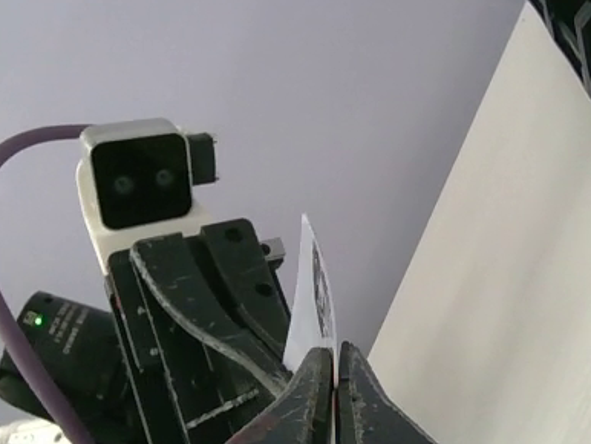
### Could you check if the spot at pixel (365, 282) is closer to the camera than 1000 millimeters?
Yep.

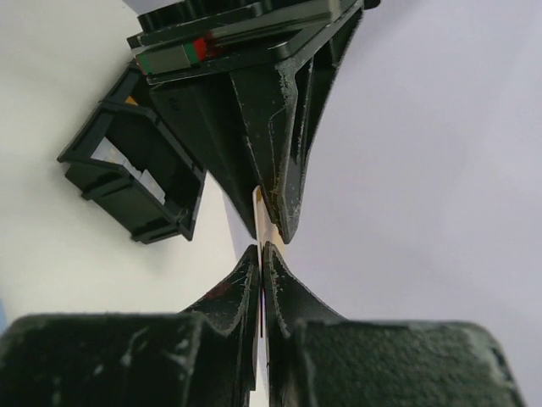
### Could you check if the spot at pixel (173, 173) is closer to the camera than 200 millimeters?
Nope.

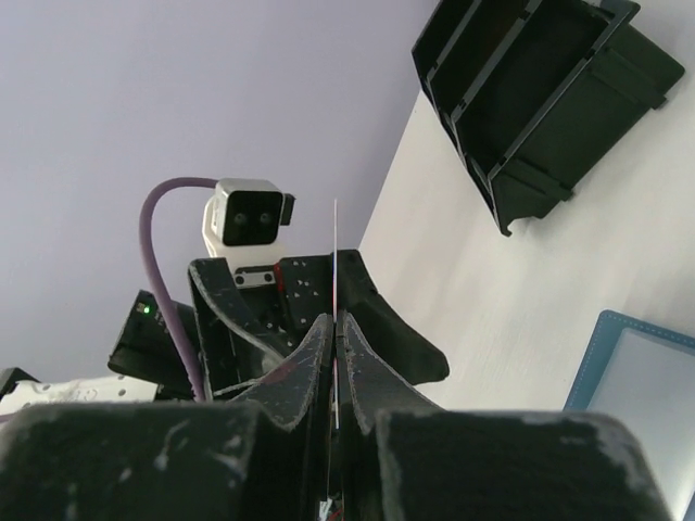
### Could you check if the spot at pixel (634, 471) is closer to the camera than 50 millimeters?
Yep.

